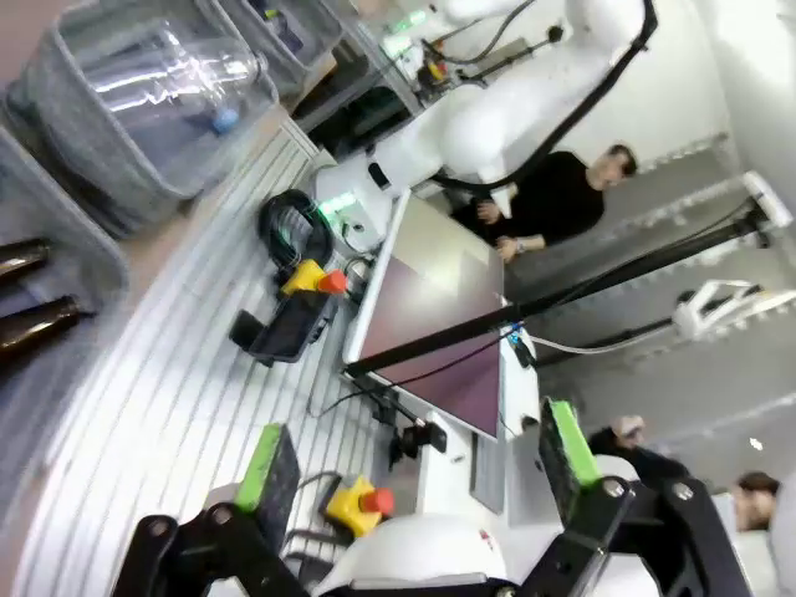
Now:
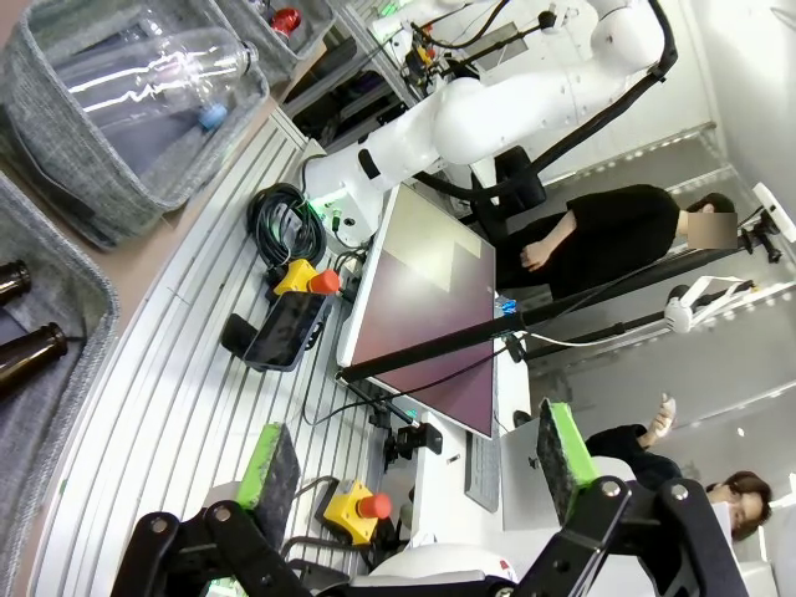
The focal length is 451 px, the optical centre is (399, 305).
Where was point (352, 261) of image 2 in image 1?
[361, 266]
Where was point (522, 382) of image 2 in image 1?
[531, 388]
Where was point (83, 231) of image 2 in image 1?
[102, 220]
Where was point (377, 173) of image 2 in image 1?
[386, 181]
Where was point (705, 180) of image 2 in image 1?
[716, 191]
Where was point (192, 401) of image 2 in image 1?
[198, 390]
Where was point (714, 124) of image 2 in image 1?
[726, 135]
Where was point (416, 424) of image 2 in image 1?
[420, 423]
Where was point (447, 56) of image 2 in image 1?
[458, 72]
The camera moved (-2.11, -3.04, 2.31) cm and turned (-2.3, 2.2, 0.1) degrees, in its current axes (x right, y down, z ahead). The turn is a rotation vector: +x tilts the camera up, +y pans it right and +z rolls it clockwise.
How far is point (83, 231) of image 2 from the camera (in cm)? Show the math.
Same point in image 1: (102, 220)
Lens distortion: too large to triangulate
Depth ≈ 31.6 cm
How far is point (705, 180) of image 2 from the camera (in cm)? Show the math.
Same point in image 1: (716, 191)
Lens distortion: too large to triangulate
Depth ≈ 277.5 cm
